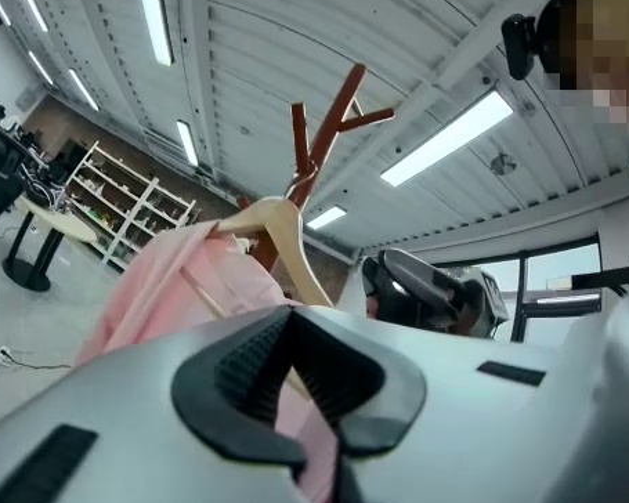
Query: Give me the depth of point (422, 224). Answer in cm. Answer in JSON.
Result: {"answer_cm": 313.7}
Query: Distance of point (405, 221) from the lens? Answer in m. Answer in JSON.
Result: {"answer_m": 3.250}
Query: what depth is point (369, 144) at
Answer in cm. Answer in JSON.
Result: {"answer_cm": 179.5}
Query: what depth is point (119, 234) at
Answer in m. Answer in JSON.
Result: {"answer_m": 2.883}
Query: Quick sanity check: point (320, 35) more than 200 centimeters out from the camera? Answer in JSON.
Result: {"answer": false}
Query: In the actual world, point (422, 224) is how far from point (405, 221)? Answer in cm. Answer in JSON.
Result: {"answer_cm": 26.4}
